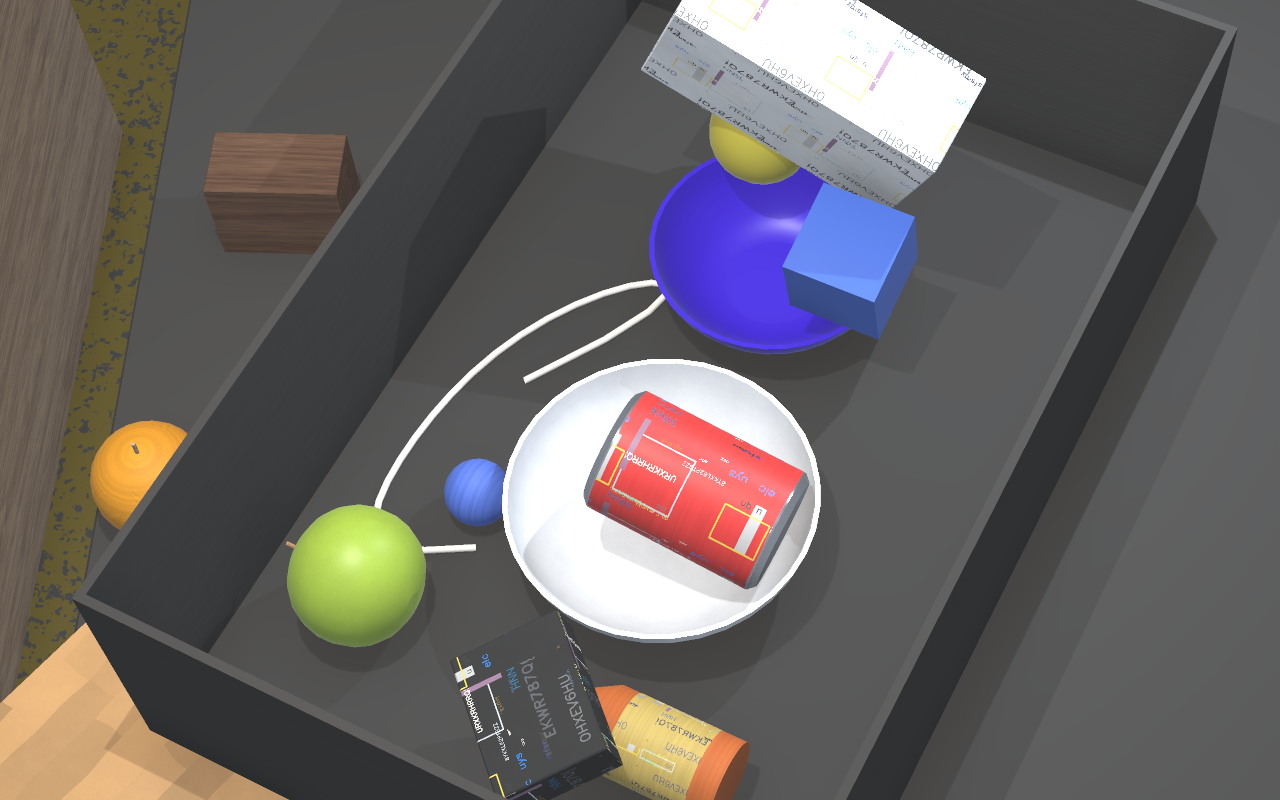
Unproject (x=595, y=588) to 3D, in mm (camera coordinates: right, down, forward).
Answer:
(-26, 109, 1386)

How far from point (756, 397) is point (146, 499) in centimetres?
36.2

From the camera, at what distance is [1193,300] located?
1479mm

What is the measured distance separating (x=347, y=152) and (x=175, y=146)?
5.90 inches

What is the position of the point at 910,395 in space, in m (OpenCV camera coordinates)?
(0.164, -0.003, 1.450)

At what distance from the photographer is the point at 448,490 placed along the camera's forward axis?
140.0 centimetres

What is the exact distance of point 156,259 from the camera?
1542 mm

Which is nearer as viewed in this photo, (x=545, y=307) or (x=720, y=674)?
(x=720, y=674)

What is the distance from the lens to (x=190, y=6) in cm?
165.0

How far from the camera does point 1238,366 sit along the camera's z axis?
1.452 m

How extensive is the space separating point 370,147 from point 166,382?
0.213 m

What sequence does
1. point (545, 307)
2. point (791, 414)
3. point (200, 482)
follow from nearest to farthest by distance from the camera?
1. point (200, 482)
2. point (791, 414)
3. point (545, 307)

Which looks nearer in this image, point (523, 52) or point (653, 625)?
point (653, 625)

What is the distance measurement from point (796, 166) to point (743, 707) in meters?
0.333

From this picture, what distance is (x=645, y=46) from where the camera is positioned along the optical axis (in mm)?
1601

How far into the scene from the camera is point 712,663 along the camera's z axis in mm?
1366

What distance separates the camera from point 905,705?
120.2 centimetres
